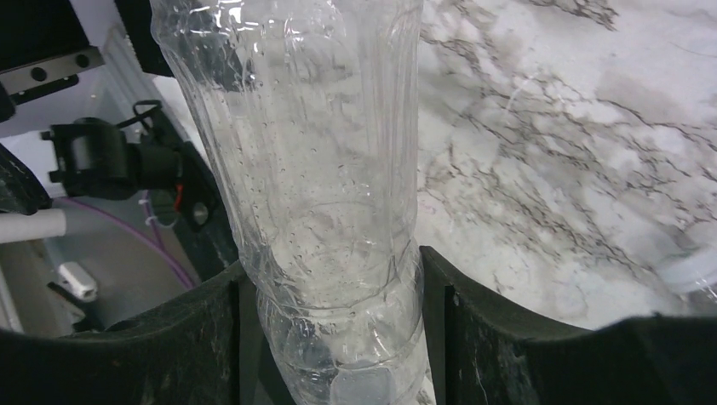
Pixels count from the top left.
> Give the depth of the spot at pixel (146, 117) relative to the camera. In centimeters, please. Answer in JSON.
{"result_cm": 55.5}
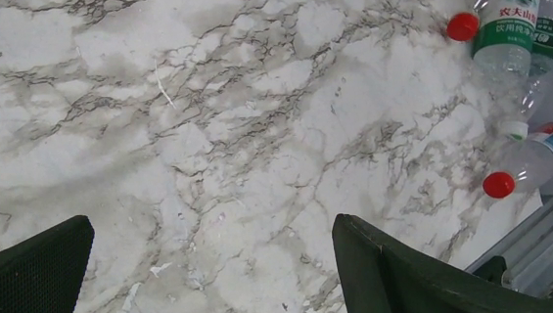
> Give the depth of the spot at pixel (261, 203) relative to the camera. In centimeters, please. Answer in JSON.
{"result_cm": 37.3}
